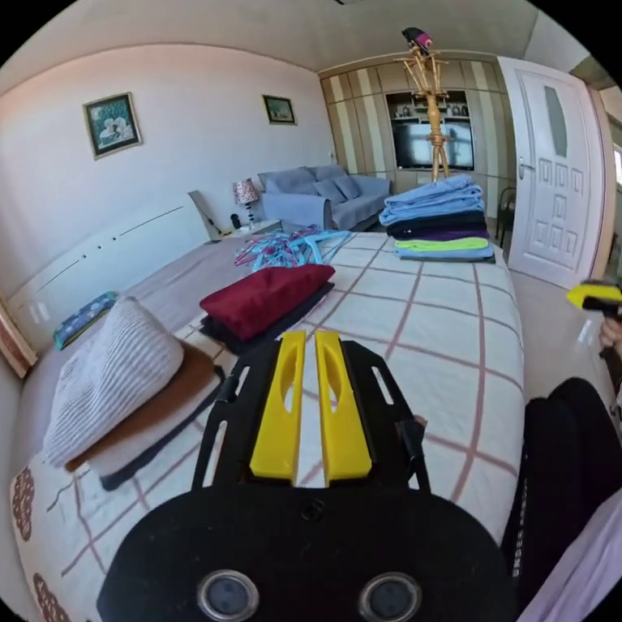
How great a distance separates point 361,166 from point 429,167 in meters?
1.284

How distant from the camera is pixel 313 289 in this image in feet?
2.281

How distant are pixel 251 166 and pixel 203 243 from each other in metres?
1.266

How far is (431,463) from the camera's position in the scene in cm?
28.0

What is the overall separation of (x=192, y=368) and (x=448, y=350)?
0.592 metres

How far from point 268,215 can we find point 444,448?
2.820m

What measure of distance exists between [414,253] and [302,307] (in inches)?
23.45

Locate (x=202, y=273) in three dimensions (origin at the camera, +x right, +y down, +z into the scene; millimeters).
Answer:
(-702, -255, 1377)

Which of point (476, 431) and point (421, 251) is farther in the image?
point (421, 251)

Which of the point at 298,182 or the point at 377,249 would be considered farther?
the point at 298,182

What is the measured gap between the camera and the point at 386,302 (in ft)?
2.311

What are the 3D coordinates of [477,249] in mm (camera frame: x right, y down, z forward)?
(682, -269, 784)

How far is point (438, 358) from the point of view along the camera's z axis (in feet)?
1.560

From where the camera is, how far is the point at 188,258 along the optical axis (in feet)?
6.123

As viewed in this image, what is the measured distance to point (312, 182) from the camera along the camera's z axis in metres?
3.078

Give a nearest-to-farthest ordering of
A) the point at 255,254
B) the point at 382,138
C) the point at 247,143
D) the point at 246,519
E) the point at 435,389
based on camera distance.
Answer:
the point at 246,519
the point at 435,389
the point at 255,254
the point at 247,143
the point at 382,138

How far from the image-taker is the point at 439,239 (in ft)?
2.789

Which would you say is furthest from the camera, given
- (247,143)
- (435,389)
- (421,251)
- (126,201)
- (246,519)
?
(247,143)

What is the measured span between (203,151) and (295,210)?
4.275 feet

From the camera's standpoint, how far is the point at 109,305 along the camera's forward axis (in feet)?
4.414

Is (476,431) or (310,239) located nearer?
(476,431)

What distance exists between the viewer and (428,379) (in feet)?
1.422

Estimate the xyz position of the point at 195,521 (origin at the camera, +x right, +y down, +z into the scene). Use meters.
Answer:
(-0.028, 0.051, 0.036)
